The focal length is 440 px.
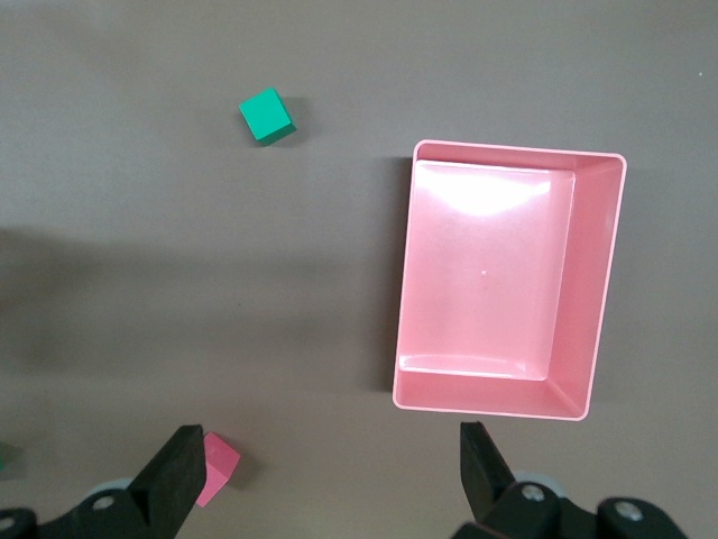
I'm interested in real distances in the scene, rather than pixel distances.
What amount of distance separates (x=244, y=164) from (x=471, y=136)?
308mm

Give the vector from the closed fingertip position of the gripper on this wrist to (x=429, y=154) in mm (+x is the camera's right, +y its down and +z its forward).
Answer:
(95, -206, 379)

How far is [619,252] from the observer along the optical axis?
0.59 meters

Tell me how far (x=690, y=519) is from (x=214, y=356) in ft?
2.48

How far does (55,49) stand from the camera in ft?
1.87

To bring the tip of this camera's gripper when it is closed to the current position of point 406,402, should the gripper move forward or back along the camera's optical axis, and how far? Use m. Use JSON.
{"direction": "forward", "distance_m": 0.375}

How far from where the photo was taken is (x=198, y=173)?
0.59m

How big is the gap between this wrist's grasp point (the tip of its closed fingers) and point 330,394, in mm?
491

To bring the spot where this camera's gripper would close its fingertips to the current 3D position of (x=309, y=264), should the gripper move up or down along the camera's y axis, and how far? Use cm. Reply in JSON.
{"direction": "up", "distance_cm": 6.9}

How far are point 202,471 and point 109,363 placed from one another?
0.59 m

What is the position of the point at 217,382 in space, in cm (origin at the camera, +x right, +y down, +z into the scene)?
(-21.4, 16.4, 64.0)

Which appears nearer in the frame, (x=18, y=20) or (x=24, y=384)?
(x=18, y=20)

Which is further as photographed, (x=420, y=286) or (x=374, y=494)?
(x=374, y=494)

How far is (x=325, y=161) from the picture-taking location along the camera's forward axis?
585mm

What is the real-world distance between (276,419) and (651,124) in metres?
0.66

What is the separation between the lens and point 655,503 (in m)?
0.65

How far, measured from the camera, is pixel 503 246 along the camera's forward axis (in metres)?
0.60

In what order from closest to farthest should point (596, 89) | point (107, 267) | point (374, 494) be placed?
point (596, 89) < point (107, 267) < point (374, 494)

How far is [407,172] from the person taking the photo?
1.919 feet

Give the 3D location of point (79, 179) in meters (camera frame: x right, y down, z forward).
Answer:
(-0.393, -0.128, 0.598)

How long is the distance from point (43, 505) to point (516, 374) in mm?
762

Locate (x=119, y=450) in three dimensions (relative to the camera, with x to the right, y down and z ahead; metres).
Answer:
(-0.373, 0.277, 0.663)

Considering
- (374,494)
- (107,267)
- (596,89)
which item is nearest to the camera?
(596,89)

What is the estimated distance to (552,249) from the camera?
59.5 centimetres

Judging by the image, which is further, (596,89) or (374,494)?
(374,494)

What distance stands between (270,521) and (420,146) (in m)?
0.60

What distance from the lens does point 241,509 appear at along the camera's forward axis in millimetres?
673
